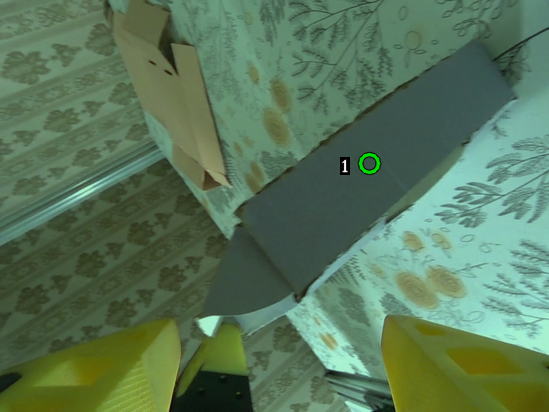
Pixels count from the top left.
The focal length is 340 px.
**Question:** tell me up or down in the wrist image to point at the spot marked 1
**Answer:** Up.

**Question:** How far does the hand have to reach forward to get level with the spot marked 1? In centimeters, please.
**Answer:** 3.4 cm.

